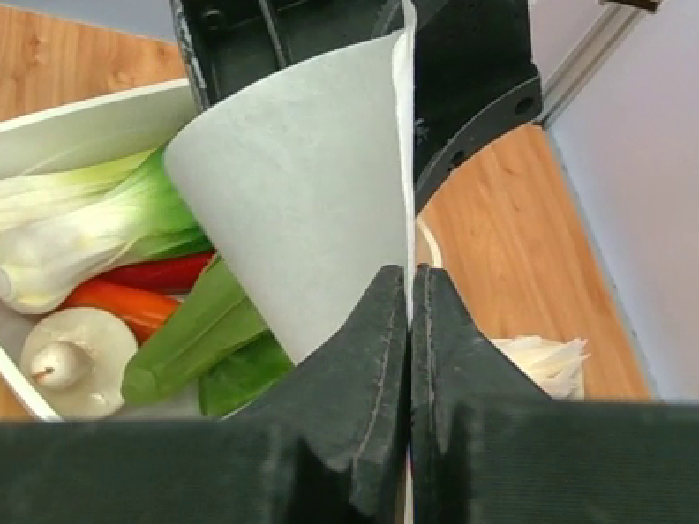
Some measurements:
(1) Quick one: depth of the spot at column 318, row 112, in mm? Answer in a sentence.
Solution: Relative to the camera, the spot at column 318, row 112 sits at a depth of 171 millimeters.
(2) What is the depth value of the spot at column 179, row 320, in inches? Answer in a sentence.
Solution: The spot at column 179, row 320 is at a depth of 20.5 inches.
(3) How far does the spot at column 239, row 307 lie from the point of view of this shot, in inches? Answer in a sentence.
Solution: The estimated depth of the spot at column 239, row 307 from the camera is 21.7 inches.
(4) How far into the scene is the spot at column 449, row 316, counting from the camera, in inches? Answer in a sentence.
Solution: From the viewpoint of this photo, the spot at column 449, row 316 is 4.6 inches away.
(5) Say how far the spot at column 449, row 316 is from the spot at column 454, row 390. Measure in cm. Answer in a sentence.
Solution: A string stretched from the spot at column 449, row 316 to the spot at column 454, row 390 would measure 2.9 centimeters.
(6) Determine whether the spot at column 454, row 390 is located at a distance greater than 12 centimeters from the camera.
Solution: no
